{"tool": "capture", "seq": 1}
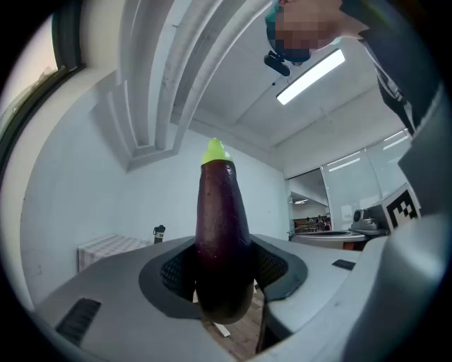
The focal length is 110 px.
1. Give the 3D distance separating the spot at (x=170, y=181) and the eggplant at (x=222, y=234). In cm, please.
105.3
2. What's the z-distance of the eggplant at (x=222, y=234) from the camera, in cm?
7.4
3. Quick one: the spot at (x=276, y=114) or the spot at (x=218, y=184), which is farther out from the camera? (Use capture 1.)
spot at (x=276, y=114)
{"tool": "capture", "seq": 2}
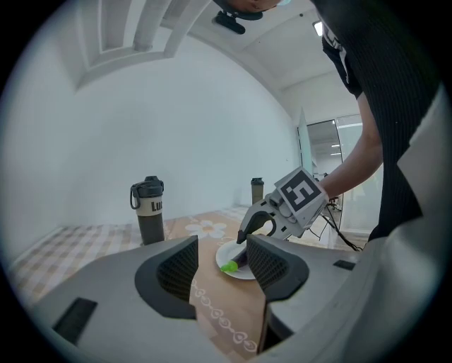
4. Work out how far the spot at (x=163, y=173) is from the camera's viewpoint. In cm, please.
50.7
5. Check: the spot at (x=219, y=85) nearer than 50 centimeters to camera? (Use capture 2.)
nope
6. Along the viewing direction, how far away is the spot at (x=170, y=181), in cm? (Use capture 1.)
97.6
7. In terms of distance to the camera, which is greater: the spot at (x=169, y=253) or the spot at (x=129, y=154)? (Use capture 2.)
spot at (x=129, y=154)
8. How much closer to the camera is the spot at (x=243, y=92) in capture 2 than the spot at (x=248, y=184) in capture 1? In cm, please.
48.0
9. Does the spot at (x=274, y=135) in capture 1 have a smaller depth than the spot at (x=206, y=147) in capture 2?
nope
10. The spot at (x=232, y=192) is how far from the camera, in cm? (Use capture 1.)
9.1
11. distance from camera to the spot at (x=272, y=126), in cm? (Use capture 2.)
125.6
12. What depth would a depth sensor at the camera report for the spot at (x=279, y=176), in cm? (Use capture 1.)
168.9
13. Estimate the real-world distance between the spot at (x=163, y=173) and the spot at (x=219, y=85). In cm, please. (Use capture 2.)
84.5
